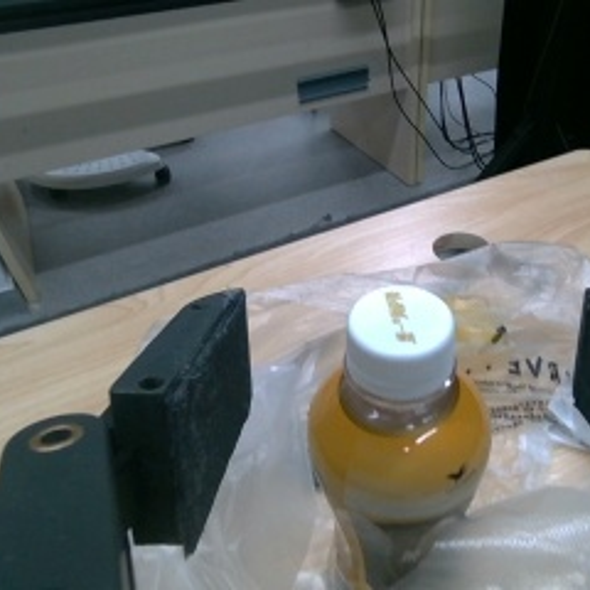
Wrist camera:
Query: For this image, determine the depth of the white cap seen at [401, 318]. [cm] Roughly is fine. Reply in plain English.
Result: 14 cm.
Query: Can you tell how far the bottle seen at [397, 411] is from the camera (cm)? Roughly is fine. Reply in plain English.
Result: Its depth is about 15 cm.
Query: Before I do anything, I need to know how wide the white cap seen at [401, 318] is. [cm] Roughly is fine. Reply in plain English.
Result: Around 3 cm, I'd say.
